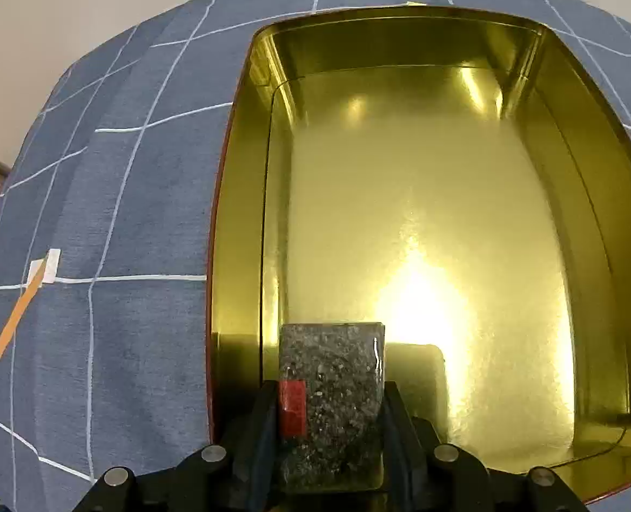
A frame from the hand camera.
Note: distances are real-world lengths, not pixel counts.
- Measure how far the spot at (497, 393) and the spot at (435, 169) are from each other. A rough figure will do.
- It's about 109 mm.
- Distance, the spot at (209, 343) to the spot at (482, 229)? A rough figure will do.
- ~124 mm
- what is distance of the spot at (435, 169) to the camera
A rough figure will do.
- 155 mm, roughly.
